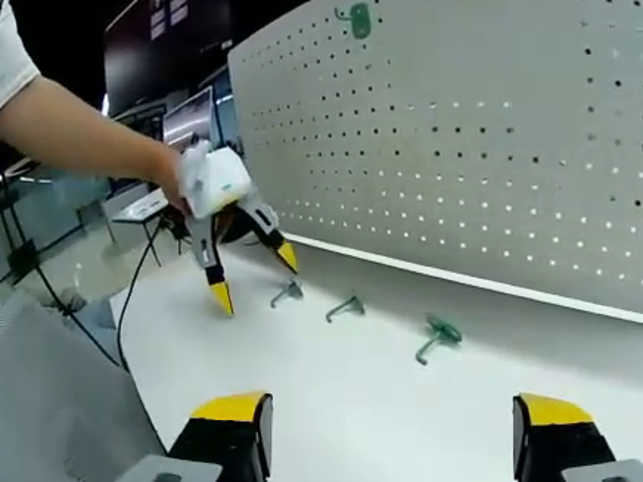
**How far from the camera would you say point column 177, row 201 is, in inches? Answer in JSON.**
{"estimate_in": 14.3}

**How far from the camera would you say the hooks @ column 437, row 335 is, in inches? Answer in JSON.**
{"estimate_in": 10.7}

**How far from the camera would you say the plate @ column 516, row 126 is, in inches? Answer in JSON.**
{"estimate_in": 8.8}

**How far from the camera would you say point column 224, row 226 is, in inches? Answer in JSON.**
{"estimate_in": 15.7}

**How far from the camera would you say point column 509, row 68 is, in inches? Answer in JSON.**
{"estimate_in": 8.1}

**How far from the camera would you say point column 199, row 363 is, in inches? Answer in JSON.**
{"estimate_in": 12.4}

